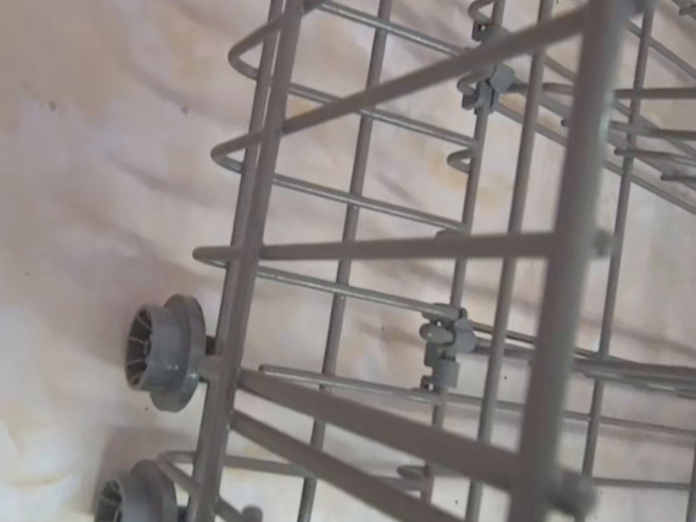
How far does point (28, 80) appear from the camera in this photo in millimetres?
178

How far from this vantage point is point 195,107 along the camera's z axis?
0.213m

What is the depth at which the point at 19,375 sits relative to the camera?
17.3 cm

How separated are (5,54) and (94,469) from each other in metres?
0.129

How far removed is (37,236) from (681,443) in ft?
1.379

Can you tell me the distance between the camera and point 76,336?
0.185m

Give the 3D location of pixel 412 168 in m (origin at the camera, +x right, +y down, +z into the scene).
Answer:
(0.026, -0.038, 0.274)

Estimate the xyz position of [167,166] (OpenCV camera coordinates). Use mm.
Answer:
(-66, -31, 206)

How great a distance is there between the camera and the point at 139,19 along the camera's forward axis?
0.201 m

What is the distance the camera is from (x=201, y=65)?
0.215m

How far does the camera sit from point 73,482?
0.183 meters

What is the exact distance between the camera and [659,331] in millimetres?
408

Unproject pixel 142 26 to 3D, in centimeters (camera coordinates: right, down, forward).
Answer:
(-7.3, -7.6, 20.2)

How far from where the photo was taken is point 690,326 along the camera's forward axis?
0.431m
